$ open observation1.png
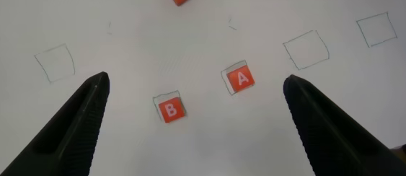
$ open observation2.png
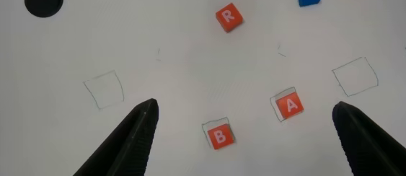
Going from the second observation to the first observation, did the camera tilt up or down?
Down
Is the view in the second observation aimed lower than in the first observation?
No
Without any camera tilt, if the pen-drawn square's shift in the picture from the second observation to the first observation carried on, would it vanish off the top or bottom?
Top
